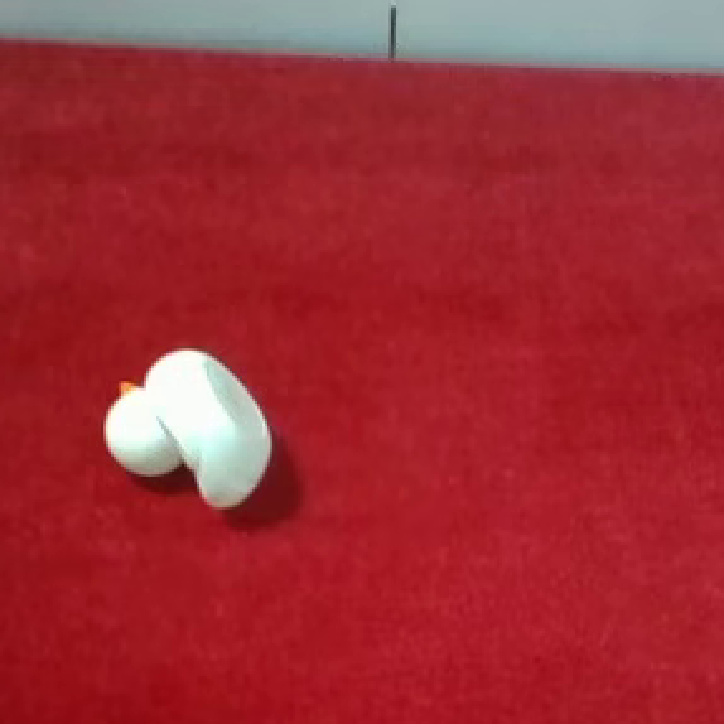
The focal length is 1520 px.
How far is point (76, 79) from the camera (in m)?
0.641
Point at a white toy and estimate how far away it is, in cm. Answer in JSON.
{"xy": [192, 417], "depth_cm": 47.0}
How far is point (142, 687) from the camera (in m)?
0.443
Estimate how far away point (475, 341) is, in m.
0.550
